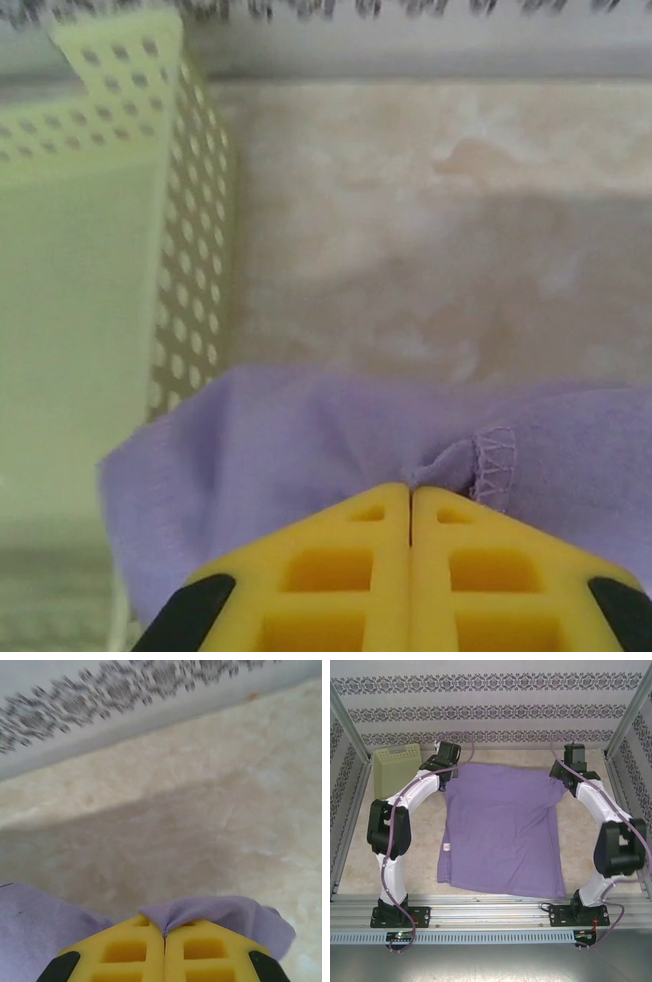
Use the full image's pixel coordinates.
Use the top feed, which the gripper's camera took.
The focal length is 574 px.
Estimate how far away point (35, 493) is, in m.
0.259
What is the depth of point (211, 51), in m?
0.333
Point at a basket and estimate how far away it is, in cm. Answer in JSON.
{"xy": [54, 289], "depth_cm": 29.9}
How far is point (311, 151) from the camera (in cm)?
31.5
